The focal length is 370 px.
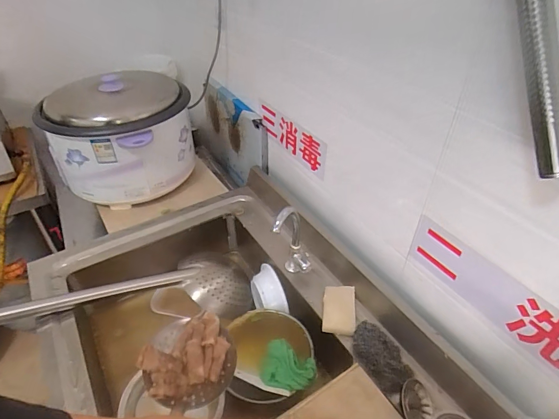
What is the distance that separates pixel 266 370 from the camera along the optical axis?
0.695 metres

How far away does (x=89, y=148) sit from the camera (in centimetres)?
84.8

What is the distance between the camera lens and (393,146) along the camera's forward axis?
0.630m

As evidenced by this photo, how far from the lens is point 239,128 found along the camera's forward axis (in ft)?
3.528

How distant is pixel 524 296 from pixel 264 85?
81.7cm

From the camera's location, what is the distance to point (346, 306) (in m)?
0.711

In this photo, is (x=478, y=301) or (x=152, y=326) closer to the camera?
(x=478, y=301)

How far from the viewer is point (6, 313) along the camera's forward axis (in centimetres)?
68.3

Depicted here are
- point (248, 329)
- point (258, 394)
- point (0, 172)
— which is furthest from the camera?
point (0, 172)

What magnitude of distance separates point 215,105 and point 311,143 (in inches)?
18.84

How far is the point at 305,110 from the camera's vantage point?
3.392 feet

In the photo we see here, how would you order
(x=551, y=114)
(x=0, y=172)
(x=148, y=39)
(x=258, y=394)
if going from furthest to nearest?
(x=148, y=39) → (x=0, y=172) → (x=258, y=394) → (x=551, y=114)

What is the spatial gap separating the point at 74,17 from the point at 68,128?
2.967ft

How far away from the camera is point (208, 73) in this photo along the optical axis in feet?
4.043

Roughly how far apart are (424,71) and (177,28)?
92.8 centimetres

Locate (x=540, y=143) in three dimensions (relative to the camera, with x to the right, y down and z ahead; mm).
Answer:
(256, -65, 358)

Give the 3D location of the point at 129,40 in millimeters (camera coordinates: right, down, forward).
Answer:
(-571, -642, 1389)

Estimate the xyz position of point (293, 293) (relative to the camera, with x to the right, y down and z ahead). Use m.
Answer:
(0.031, 0.184, 0.800)

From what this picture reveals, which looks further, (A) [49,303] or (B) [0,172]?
(B) [0,172]

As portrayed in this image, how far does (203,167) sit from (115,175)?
31.0cm

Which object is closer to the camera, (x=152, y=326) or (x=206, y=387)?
(x=206, y=387)

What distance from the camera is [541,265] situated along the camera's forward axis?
460mm

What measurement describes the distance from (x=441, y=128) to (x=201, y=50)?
0.912m
